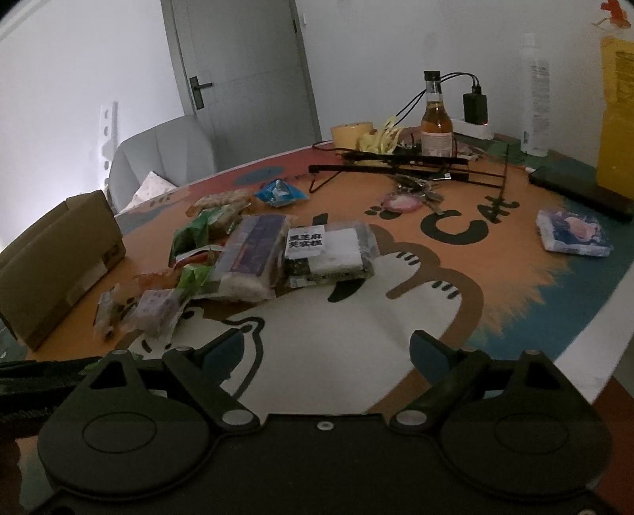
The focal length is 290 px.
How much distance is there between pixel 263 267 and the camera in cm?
21.9

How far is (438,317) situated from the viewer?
0.18 meters

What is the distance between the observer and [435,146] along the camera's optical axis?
1.283 ft

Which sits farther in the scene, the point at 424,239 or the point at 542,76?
the point at 542,76

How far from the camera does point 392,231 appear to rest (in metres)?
0.27

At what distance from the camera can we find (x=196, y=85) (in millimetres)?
1551

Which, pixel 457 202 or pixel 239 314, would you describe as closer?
pixel 239 314

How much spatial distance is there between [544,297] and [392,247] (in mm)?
135

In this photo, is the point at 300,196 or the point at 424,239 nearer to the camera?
the point at 424,239

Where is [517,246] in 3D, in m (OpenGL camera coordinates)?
(0.170, 0.013, -0.221)

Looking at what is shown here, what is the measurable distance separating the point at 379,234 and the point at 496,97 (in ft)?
1.98

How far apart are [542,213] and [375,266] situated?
0.18 metres

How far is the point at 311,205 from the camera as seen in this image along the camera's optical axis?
353 millimetres

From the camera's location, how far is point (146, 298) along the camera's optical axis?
206 millimetres

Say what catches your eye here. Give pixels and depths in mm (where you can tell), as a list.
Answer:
- yellow jug (618,115)
- tissue pack (575,234): 193 mm
- grey chair (159,155): 1019 mm
- brown bottle (436,119): 376 mm
- tape roll (351,133): 494 mm
- box (56,262)

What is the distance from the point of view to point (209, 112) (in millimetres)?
1674

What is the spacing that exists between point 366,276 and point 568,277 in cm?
16.8

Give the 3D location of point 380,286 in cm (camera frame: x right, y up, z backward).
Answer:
(4.1, -1.8, -21.5)
